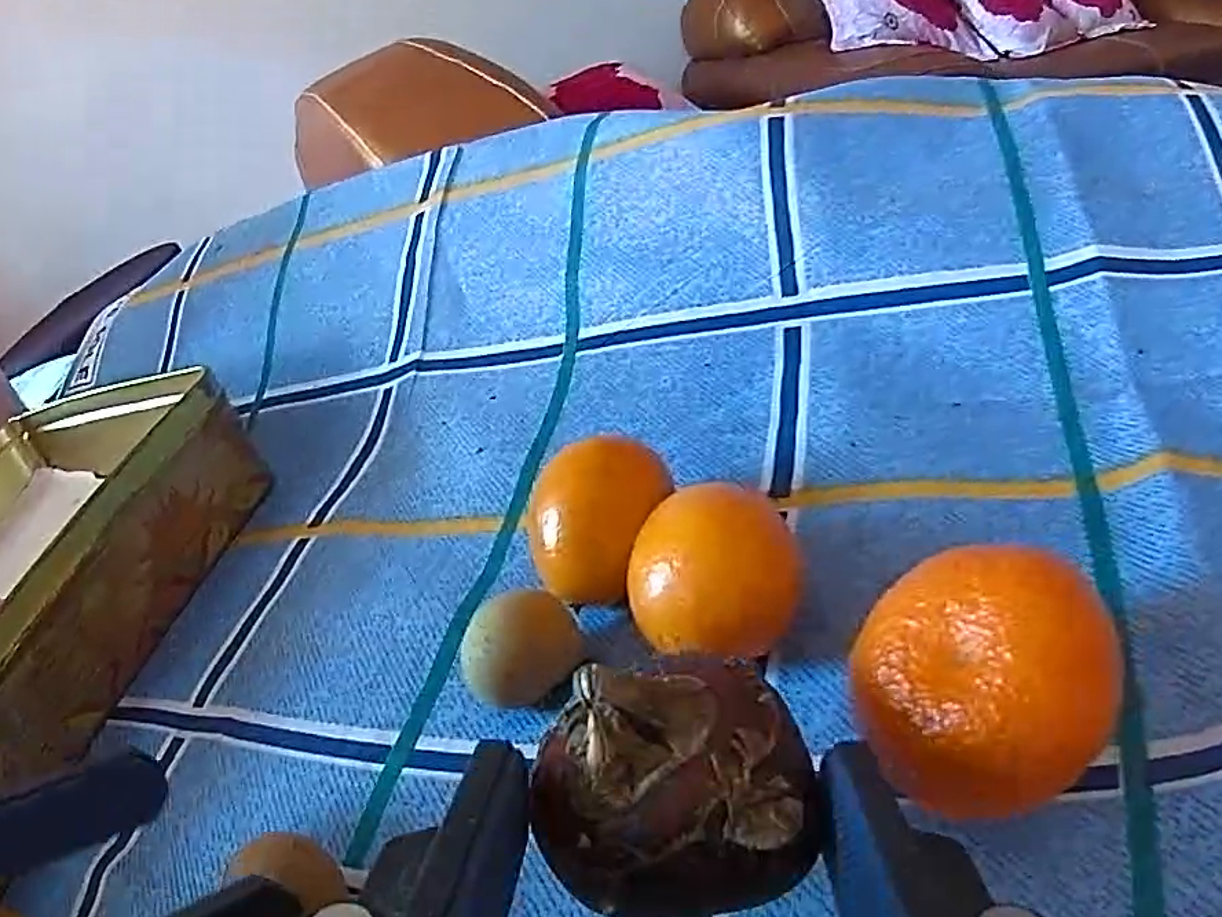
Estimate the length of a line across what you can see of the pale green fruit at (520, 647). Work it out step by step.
Actual size ≈ 2.8 cm
Edge pixels: (473, 695), (564, 605)
Apparent size = √((564 − 473)² + (695 − 605)²) = 128 px
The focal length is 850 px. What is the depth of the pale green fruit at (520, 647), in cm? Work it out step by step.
Depth = focal length × actual size / apparent size = 850 × 2.8 / 128 = 18.6 cm
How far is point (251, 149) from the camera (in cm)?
201.5
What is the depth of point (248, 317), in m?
0.353
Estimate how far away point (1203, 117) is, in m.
0.222
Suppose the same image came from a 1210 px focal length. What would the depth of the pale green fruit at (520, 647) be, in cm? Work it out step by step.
Depth = focal length × actual size / apparent size = 1210 × 2.8 / 128 = 26.5 cm
